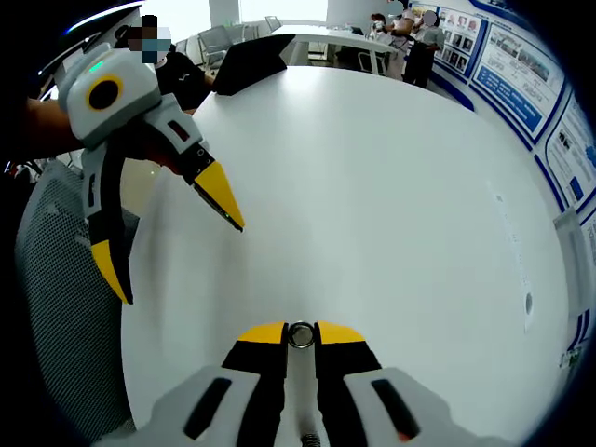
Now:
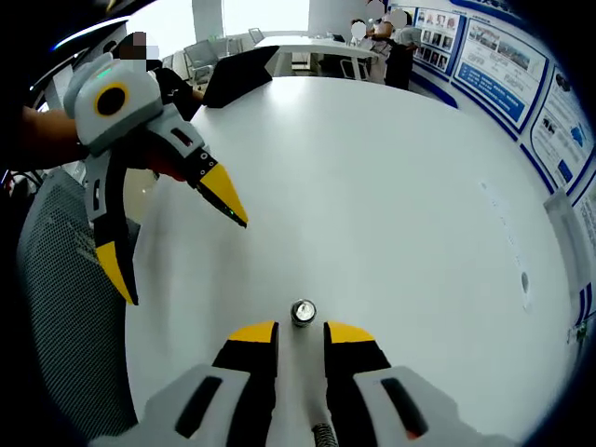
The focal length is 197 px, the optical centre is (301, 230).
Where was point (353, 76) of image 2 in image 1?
[370, 70]
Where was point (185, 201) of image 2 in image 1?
[185, 195]
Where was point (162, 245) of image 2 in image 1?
[160, 241]
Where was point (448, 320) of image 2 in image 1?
[447, 339]
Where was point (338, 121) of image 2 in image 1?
[352, 117]
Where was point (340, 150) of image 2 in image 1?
[352, 148]
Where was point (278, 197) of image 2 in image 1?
[284, 197]
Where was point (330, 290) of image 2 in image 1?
[330, 301]
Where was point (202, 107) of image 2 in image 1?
[212, 94]
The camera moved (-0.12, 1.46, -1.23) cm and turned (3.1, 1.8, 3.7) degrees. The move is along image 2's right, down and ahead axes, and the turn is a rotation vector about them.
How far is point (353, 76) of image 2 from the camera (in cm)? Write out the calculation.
In image 1: (370, 70)
Lens distortion: too large to triangulate
Depth ≈ 156.4 cm
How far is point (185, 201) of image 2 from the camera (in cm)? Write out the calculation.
In image 1: (185, 195)
Lens distortion: too large to triangulate
Depth ≈ 21.4 cm
